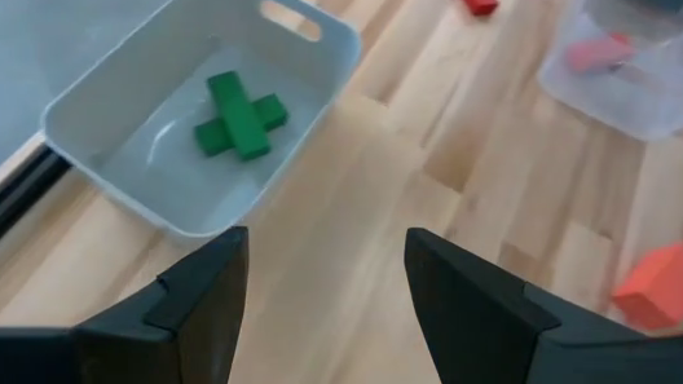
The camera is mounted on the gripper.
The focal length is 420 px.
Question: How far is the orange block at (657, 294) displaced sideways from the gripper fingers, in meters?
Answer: To be in line with the orange block at (657, 294), the fingertips should slide 0.243m right.

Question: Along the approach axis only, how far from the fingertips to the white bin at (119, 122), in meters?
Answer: Ignoring sideways offset, the white bin at (119, 122) is ahead of the fingertips along the gripper's pointing direction by 0.217m.

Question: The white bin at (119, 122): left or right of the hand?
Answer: Relative to my fingers, the white bin at (119, 122) is on my left.

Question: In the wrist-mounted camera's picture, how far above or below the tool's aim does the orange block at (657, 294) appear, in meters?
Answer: Measured in the wrist cam image, the orange block at (657, 294)'s vertical distance from the end effector's aim line is 0.122m down.

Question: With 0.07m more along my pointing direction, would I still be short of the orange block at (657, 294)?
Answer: yep

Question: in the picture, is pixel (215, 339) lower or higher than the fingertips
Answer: Pixel (215, 339) is lower in the picture.

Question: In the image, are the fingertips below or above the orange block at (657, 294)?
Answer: In the image, the fingertips are above the orange block at (657, 294).

